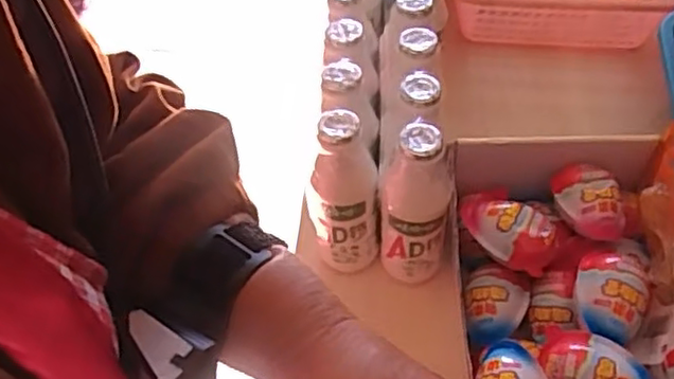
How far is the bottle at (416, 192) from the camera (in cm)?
51.0
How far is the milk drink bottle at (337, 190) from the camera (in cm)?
52.0
